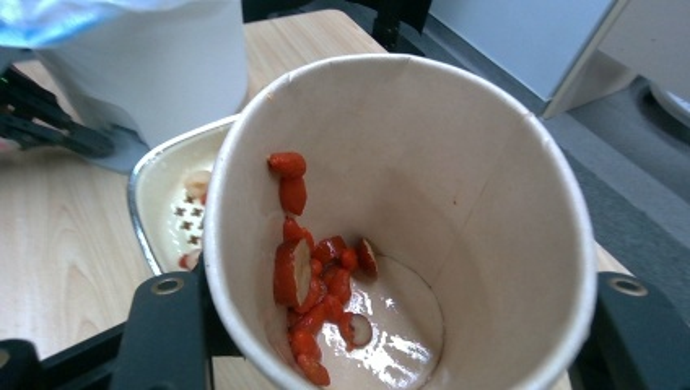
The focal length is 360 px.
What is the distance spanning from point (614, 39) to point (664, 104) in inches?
24.12

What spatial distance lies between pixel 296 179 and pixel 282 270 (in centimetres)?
2.7

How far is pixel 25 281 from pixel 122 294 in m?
0.084

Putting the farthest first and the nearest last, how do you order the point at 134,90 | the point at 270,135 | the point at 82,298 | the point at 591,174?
the point at 591,174 → the point at 134,90 → the point at 82,298 → the point at 270,135

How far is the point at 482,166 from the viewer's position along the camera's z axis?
97 millimetres

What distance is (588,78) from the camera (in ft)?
4.567

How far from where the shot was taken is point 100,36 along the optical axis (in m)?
0.274

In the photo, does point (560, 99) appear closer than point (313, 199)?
No

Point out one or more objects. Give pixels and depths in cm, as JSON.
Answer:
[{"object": "cup", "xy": [454, 163], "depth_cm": 10.8}]

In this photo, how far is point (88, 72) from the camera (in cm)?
30.8

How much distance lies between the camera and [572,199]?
0.235ft

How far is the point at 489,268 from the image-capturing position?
0.336 ft

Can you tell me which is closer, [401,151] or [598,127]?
[401,151]

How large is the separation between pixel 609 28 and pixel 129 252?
59.71 inches

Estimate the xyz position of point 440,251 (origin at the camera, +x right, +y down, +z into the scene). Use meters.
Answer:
(0.039, 0.023, 0.143)

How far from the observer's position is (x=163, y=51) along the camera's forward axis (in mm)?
310

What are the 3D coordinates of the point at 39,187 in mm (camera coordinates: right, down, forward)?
(-311, -7, 358)

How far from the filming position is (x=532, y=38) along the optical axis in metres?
1.394
